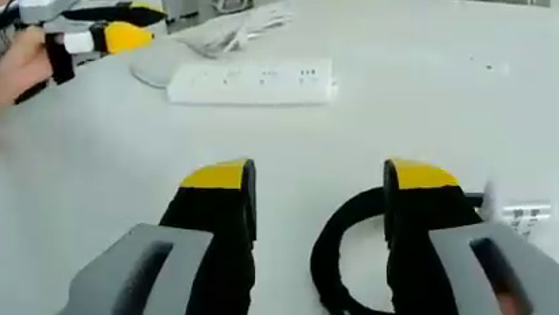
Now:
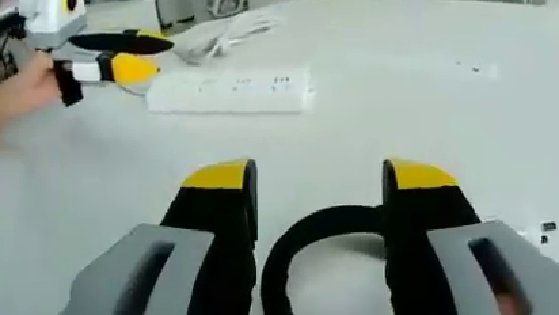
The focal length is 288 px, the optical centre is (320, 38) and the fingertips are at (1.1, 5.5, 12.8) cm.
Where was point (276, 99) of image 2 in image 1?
[302, 91]
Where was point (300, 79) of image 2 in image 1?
[325, 72]
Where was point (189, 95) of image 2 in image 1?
[212, 87]
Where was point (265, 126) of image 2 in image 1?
[289, 118]
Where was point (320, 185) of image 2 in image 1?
[348, 173]
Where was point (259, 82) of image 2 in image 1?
[286, 74]
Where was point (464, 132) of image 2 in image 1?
[480, 124]
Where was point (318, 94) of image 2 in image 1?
[340, 87]
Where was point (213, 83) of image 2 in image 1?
[238, 75]
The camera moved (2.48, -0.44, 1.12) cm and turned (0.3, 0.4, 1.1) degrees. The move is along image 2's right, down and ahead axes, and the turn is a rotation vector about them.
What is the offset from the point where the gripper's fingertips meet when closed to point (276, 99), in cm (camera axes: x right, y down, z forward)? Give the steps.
Same point in image 1: (302, 91)
Lens distortion: small
With the camera's turn undone = (302, 91) rotated by (-0.3, -0.4, -1.1) degrees = (301, 93)
Shift in x = 301 − 276 = 25 px
Pixels from centre = 301 − 320 = -19 px
Depth = (focal length × move right − pixels from centre × move ahead) / shift = (288 × 2.48 − (-19) × 1.12) / 25 = (714.24 − (-21.28)) / 25 = 735.52 / 25 = 29.4 cm
Right of the camera ≈ -4.6 cm
Down from the camera ≈ 6.4 cm
Offset = (right, down, depth) − fingertips = (-4.6, 6.4, 29.4) − (1.1, 5.5, 12.8) = (-5.7, 0.9, 16.6) cm
Is that point where the fingertips would close? no
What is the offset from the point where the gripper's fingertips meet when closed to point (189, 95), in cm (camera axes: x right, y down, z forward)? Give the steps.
Same point in image 1: (212, 87)
Lens distortion: too large to triangulate
Depth by eye ≈ 30.7 cm
Right of the camera ≈ -15.3 cm
Down from the camera ≈ 6.7 cm
Offset = (right, down, depth) − fingertips = (-15.3, 6.7, 30.7) − (1.1, 5.5, 12.8) = (-16.4, 1.2, 17.9) cm
Is that point where the fingertips would close? no
